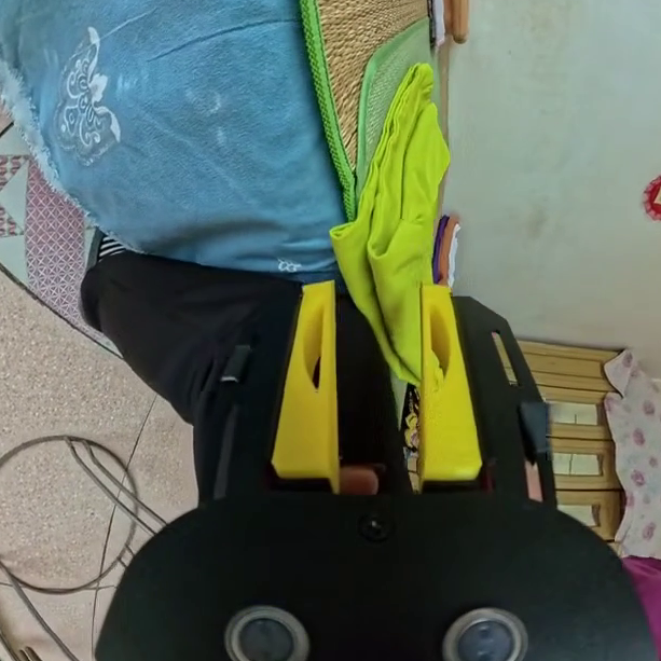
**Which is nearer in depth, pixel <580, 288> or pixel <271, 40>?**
pixel <271, 40>

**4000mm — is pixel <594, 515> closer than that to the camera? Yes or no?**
yes

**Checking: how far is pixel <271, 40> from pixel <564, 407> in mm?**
~3266mm

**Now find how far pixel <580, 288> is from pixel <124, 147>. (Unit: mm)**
~2710mm

